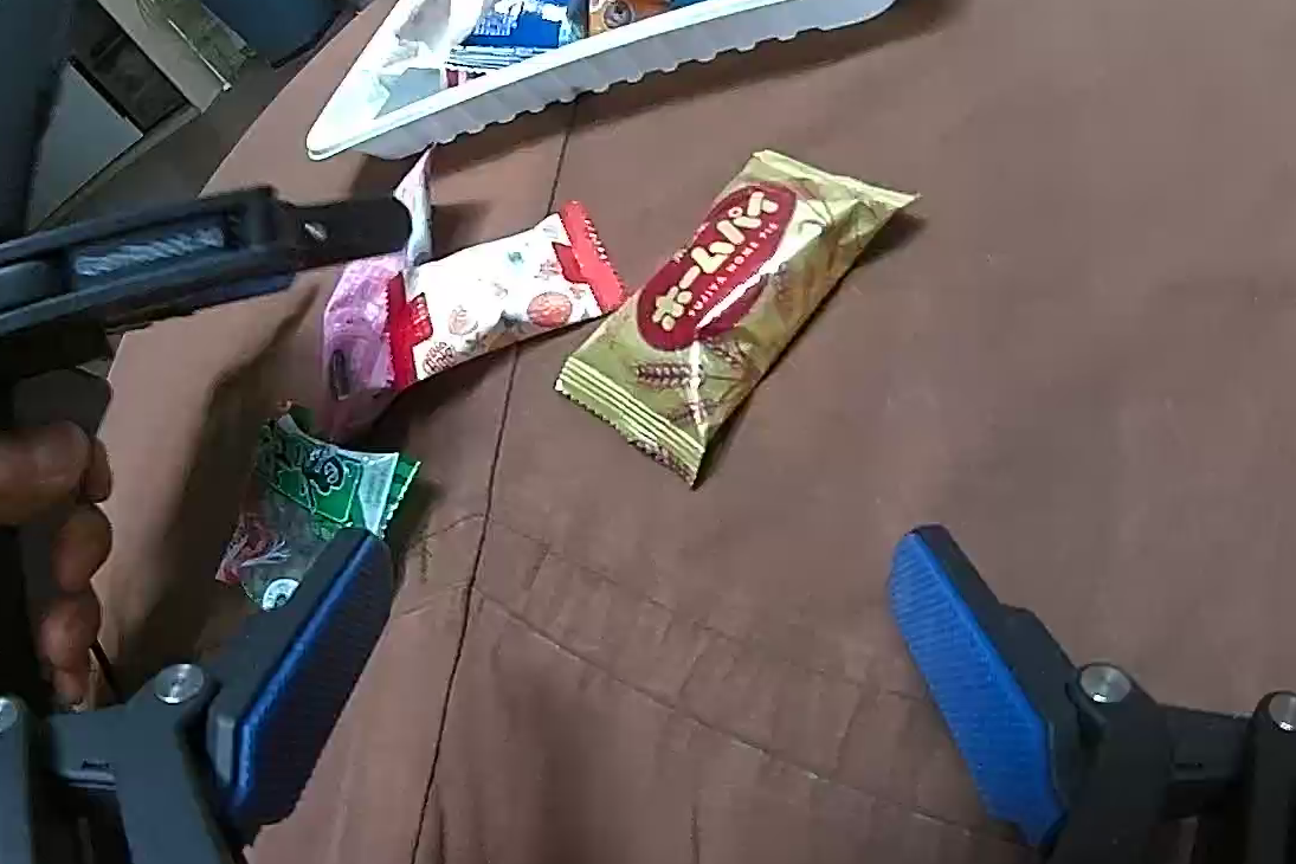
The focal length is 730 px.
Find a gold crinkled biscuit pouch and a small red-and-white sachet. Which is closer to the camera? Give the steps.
Gold crinkled biscuit pouch: at (734, 310), depth ≈ 16.5 cm
Small red-and-white sachet: at (508, 303), depth ≈ 21.2 cm
Comparison: 16.5 < 21.2
Answer: gold crinkled biscuit pouch
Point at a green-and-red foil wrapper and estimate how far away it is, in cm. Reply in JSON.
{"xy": [320, 498], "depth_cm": 19.3}
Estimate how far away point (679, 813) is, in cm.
12.0
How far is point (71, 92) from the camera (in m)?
2.493
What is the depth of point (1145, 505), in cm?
11.3
